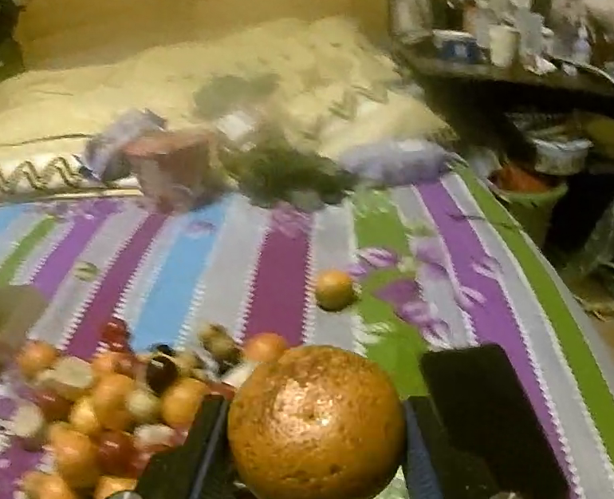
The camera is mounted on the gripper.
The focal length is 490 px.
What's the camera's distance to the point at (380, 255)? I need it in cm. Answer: About 53.5 cm.
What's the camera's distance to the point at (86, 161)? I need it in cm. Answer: About 77.6 cm.
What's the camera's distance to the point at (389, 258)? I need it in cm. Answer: About 53.0 cm.
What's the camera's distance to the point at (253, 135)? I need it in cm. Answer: About 77.4 cm.
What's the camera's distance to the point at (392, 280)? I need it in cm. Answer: About 49.4 cm.
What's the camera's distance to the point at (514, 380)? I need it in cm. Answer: About 35.5 cm.
